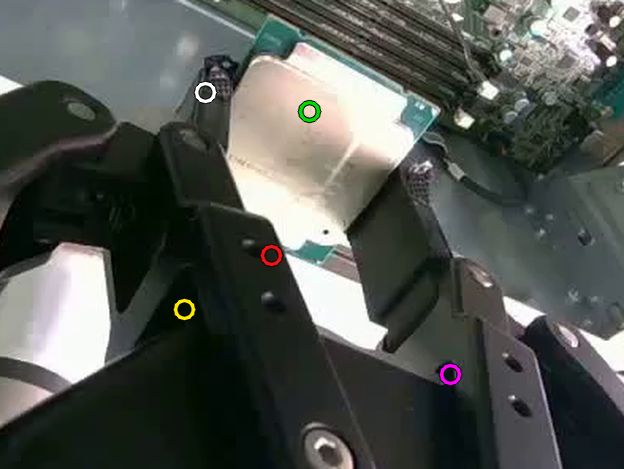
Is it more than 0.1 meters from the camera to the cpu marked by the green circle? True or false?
true
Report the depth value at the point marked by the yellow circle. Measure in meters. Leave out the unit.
0.092
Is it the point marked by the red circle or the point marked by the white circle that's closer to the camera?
point marked by the red circle
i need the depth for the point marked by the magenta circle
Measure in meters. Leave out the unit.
0.102
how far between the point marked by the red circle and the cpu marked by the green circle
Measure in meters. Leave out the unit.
0.062
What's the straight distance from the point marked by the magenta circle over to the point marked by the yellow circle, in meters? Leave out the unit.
0.043
